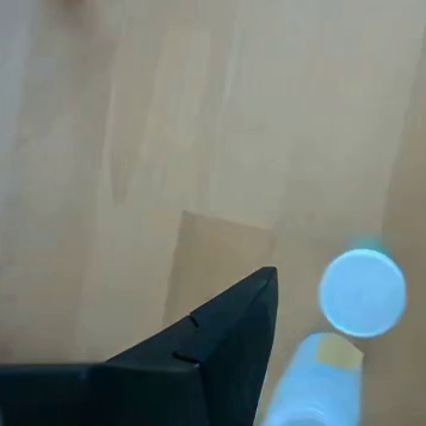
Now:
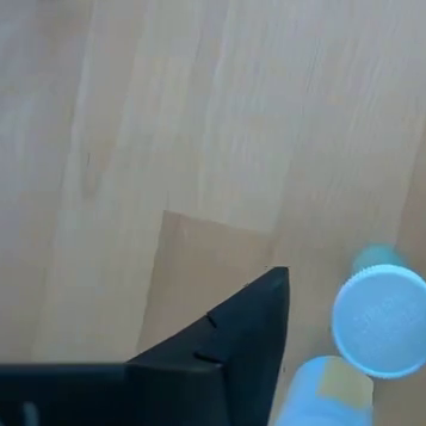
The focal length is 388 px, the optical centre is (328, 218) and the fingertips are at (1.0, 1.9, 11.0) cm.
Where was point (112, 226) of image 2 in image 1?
[138, 225]
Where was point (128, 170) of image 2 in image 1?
[150, 176]
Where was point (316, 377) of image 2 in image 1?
[314, 350]
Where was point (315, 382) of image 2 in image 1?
[312, 354]
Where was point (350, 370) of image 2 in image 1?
[341, 342]
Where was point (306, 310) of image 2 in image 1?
[302, 295]
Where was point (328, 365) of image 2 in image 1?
[323, 340]
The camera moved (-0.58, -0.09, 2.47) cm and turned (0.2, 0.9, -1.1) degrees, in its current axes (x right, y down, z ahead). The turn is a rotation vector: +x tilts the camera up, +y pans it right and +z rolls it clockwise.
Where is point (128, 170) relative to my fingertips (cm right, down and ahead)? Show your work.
In image 1: (150, 176)
Lens distortion: small
With the camera's turn undone = (150, 176) rotated by (-0.2, -0.9, 1.1) degrees = (143, 174)
Shift in x = 143 - 128 = 15 px
Pixels from centre = 143 - 328 = -185 px
Depth = (focal length * move right - pixels from centre * move ahead) / shift = (388 * (-0.58) - (-185) * 2.47) / 15 = (-225.04 - (-456.95)) / 15 = 231.91 / 15 = 15.5 cm
Right of the camera = (x - centre x) * depth / focal length = (128 - 328) * 15.5 / 388 = -8.0 cm
Down from the camera = (y - centre y) * depth / focal length = (170 - 218) * 15.5 / 388 = -1.9 cm
Offset = (right, down, depth) - fingertips = (-8.0, -1.9, 15.5) - (1.0, 1.9, 11.0) = (-9.0, -3.8, 4.5) cm
Between the fingers? no
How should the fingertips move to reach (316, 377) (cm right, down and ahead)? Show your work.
In image 1: (314, 350)
Lens distortion: small
With the camera's turn undone = (314, 350) rotated by (-0.2, -0.9, 1.1) degrees = (305, 351)
Shift in y = 351 - 377 = -26 px
Pixels from centre = 351 - 218 = 133 px
Depth = (focal length * move down - pixels from centre * move ahead) / shift = (388 * (-0.09) - 133 * 2.47) / (-26) = (-34.92 - 328.51) / (-26) = -363.43 / (-26) = 14.0 cm
Right of the camera = (x - centre x) * depth / focal length = (316 - 328) * 14.0 / 388 = -0.4 cm
Down from the camera = (y - centre y) * depth / focal length = (377 - 218) * 14.0 / 388 = 5.7 cm
Offset = (right, down, depth) - fingertips = (-0.4, 5.7, 14.0) - (1.0, 1.9, 11.0) = (-1.4, 3.8, 3.0) cm
Between the fingers? no
